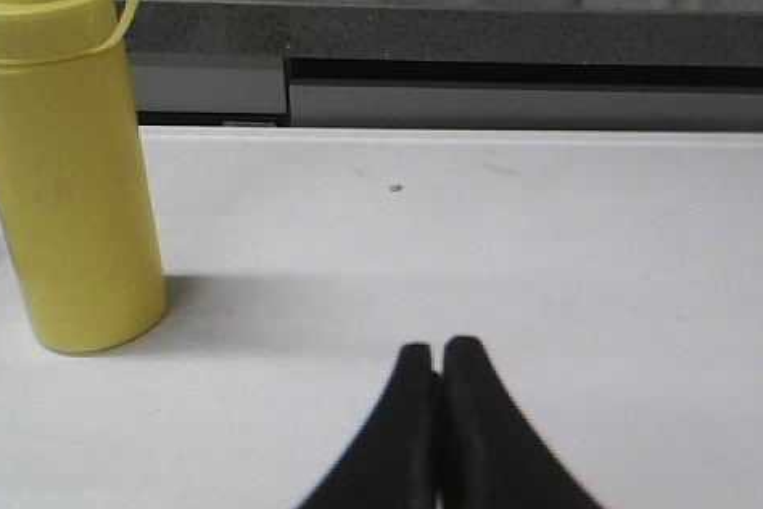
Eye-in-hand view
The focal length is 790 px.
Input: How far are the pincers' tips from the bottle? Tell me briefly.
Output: Looks like 10.0 inches.
